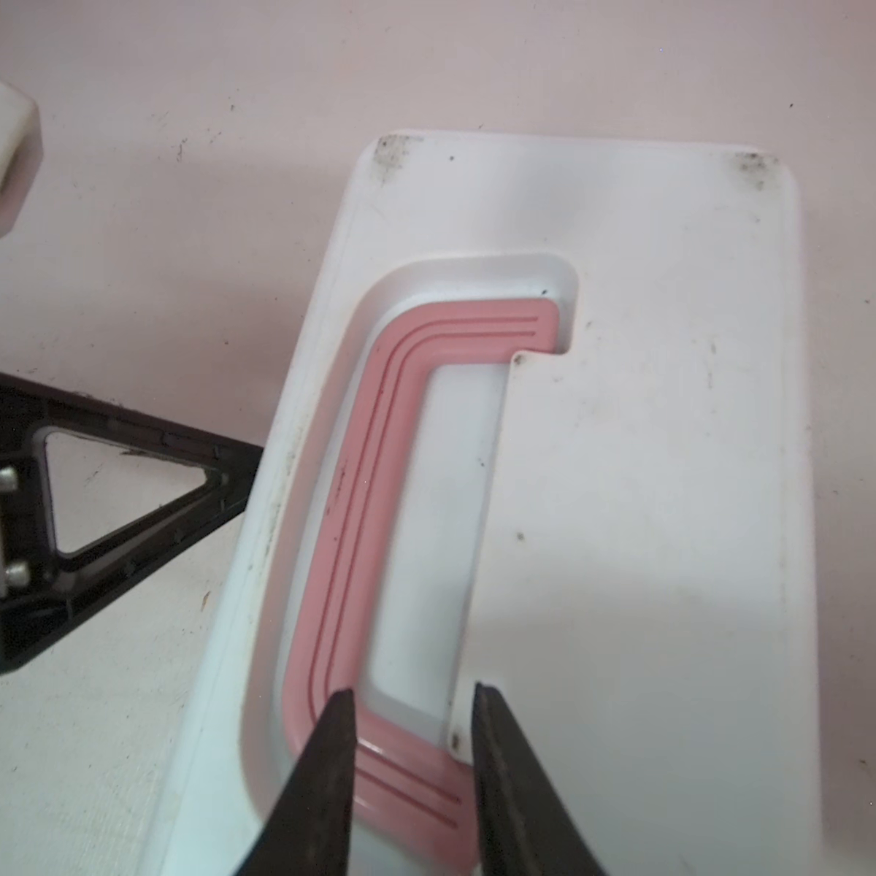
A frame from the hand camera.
The gap between the jaw tips and the pink handle at (363, 531) is about 5.1 centimeters.
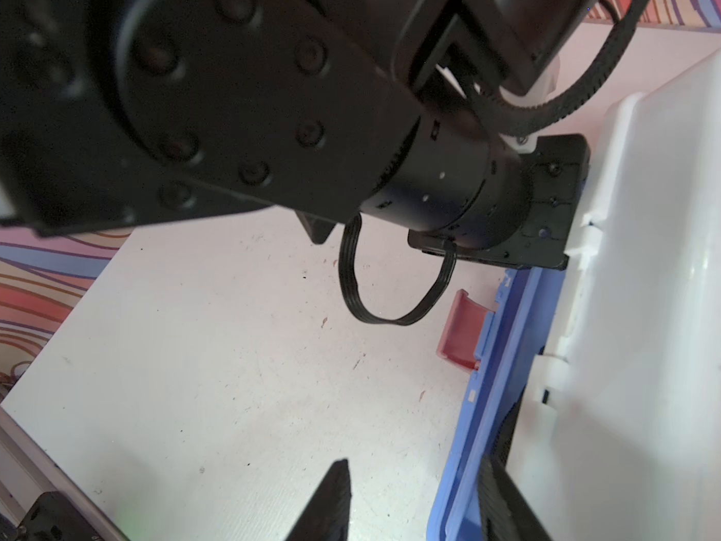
The gap between the jaw tips and the white lid at (656, 294) is about 9.5 centimeters.
